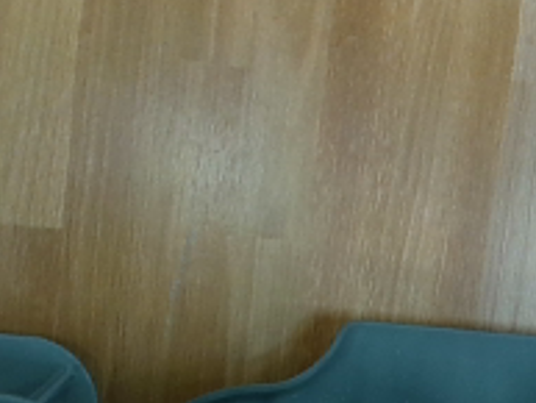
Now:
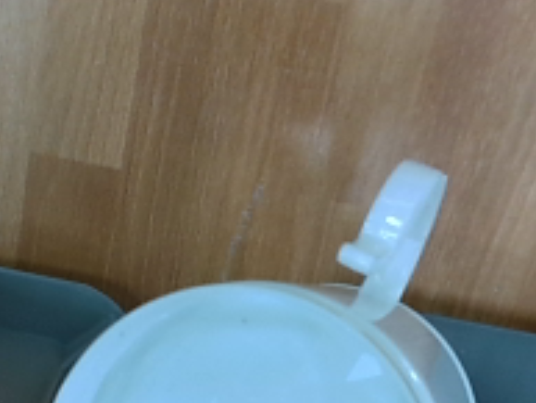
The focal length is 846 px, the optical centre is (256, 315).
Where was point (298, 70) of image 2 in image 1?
[214, 125]
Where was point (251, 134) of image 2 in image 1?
[179, 185]
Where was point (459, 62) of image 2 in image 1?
[349, 107]
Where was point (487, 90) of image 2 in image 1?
[375, 128]
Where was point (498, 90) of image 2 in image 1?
[384, 128]
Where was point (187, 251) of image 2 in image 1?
[131, 300]
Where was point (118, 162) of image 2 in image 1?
[58, 222]
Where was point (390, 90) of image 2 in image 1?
[295, 135]
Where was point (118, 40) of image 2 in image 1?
[50, 112]
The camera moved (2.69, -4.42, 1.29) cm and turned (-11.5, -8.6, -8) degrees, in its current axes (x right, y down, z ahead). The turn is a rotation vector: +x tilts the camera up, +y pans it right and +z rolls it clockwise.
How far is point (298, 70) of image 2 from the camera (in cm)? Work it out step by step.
Match in image 1: (214, 125)
Lens distortion: small
Without the rotation = (214, 125) rotated by (11.5, 8.6, 8) degrees = (384, -61)
Shift in y = -61 - 70 = -131 px
Pixels from centre = -61 - 315 = -376 px
Depth = (focal length * move down - pixels from centre * move ahead) / shift = (846 * (-4.42) - (-376) * 1.29) / (-131) = (-3739.32 - (-485.04)) / (-131) = -3254.28 / (-131) = 24.8 cm
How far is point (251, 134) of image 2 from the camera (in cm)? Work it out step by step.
Match in image 1: (179, 185)
Lens distortion: small
Without the rotation = (179, 185) rotated by (11.5, 8.6, 8) degrees = (338, 2)
Shift in y = 2 - 134 = -132 px
Pixels from centre = 2 - 315 = -313 px
Depth = (focal length * move down - pixels from centre * move ahead) / shift = (846 * (-4.42) - (-313) * 1.29) / (-132) = (-3739.32 - (-403.77)) / (-132) = -3335.55 / (-132) = 25.3 cm
